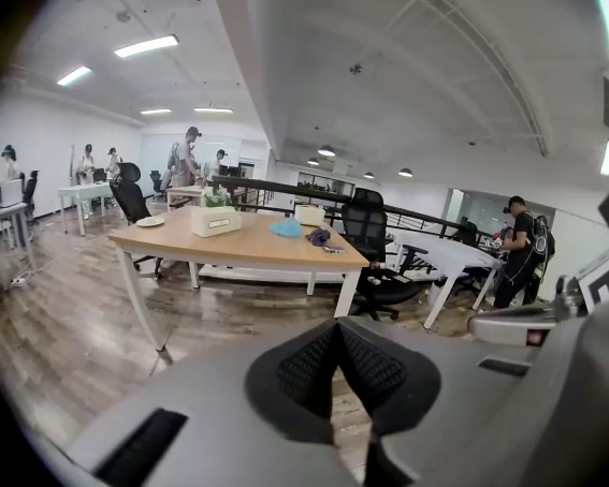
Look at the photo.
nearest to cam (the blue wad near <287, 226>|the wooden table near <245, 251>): the wooden table
